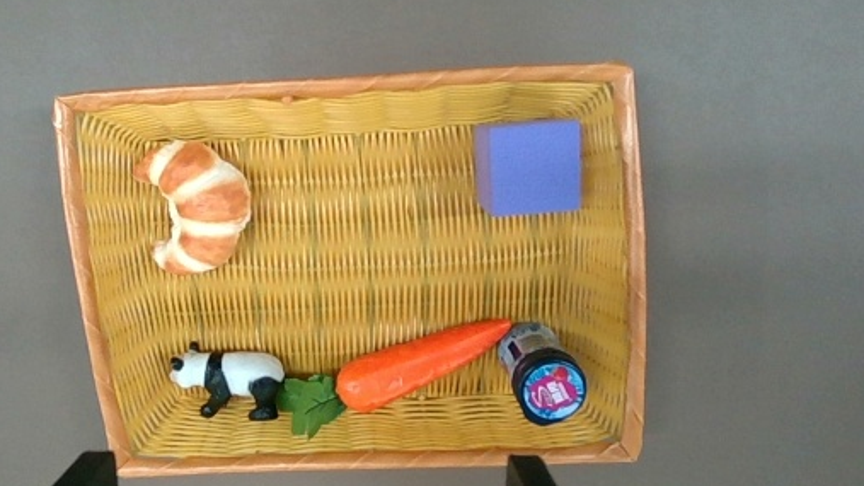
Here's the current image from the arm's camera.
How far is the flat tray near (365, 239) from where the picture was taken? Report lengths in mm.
519 mm.
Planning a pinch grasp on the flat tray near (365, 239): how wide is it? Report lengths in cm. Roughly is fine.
My estimate is 28 cm.
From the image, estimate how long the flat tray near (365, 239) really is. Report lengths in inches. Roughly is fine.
About 16 in, I think.
